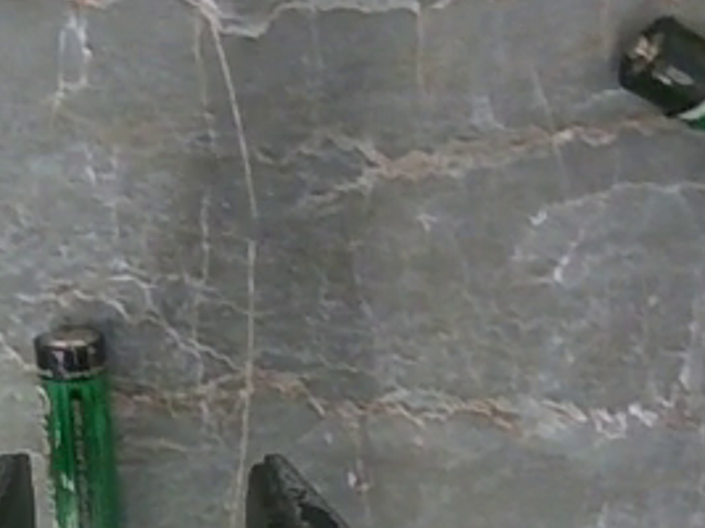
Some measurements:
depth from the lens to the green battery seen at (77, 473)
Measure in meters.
Around 0.152 m
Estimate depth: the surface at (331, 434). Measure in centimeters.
Around 16.6 cm
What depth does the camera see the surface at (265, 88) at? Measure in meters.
Around 0.152 m
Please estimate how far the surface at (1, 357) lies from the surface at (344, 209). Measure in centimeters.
Around 5.2 cm
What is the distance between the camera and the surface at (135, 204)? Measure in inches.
Around 6.0 in
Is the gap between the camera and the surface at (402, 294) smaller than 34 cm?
Yes
